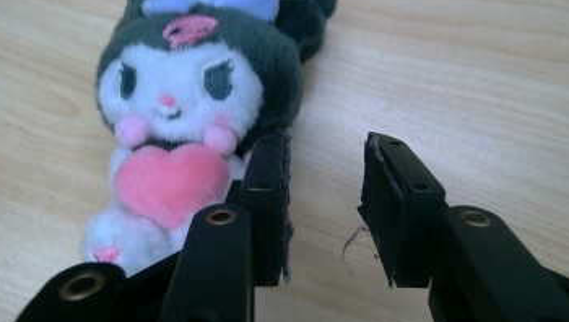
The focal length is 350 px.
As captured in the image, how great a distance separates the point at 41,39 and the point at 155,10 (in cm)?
8.0

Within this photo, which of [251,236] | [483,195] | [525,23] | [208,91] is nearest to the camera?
[251,236]

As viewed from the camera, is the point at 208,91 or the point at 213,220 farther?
the point at 208,91

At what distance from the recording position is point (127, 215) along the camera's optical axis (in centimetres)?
10.5

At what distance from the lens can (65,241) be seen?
0.478 ft

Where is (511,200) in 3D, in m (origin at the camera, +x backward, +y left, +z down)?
(-0.149, -0.098, 0.017)

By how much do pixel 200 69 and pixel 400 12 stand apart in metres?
0.111

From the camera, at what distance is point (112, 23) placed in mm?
169

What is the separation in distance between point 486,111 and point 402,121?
0.133 ft

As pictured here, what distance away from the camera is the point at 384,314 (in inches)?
5.43

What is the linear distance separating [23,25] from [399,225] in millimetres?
192

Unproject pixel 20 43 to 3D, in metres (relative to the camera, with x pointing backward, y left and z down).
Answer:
(-0.167, 0.123, -0.055)

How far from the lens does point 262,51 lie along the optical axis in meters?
0.117

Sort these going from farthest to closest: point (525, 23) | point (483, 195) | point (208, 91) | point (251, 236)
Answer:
point (525, 23)
point (483, 195)
point (208, 91)
point (251, 236)

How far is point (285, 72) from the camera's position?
0.121 meters

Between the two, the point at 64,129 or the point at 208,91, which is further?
the point at 64,129

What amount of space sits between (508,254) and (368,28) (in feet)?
0.444

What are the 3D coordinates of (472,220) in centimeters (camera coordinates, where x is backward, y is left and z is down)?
(-7.1, -3.8, 1.2)

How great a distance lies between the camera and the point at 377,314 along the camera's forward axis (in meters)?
0.138

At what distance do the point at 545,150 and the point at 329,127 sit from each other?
3.88 inches

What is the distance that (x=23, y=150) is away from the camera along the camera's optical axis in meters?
0.155

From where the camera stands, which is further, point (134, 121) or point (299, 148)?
point (299, 148)

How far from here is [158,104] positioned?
0.371 feet
